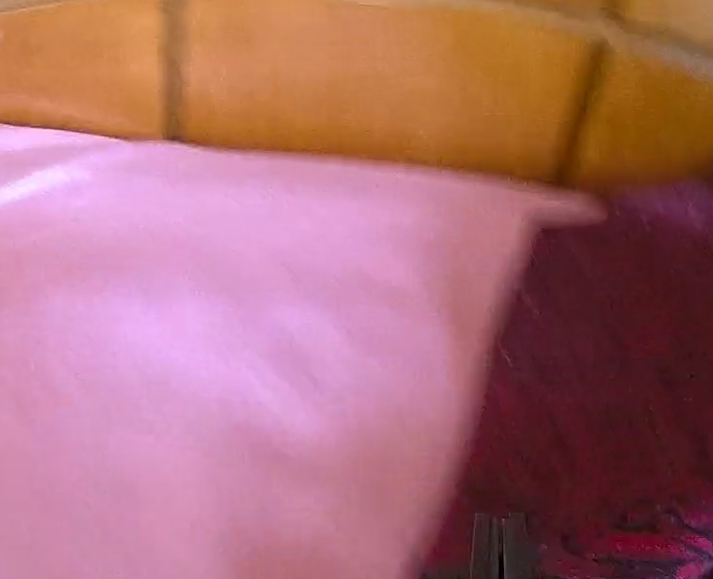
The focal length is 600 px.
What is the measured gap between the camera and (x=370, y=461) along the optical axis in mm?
239

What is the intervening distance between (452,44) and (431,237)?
19.0cm

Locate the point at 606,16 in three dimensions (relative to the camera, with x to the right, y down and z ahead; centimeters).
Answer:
(18.8, -23.2, 42.6)

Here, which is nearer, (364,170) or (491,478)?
(491,478)

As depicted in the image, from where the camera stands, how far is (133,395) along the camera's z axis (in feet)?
0.856

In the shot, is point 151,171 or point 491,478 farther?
point 151,171

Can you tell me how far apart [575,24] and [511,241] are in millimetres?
207

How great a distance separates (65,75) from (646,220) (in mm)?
532

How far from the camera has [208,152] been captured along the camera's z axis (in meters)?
0.480

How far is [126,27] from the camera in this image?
49.0 cm

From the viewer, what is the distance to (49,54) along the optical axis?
508 mm

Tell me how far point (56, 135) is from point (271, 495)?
446 mm

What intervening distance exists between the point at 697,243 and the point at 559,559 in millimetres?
227

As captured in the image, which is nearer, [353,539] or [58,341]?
[353,539]

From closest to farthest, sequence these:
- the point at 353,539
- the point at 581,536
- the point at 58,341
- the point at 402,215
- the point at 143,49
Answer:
the point at 581,536 → the point at 353,539 → the point at 58,341 → the point at 402,215 → the point at 143,49

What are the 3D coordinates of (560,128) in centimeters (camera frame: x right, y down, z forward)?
(17.1, -14.5, 49.2)

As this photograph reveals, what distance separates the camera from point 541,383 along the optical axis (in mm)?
217

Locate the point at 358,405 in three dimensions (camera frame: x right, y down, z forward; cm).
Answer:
(0.0, 5.1, 26.4)

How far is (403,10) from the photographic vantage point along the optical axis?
0.457 metres

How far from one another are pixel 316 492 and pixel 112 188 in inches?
11.92

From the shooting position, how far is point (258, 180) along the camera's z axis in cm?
43.8

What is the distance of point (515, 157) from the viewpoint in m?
0.514

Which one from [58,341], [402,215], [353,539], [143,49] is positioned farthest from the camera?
[143,49]
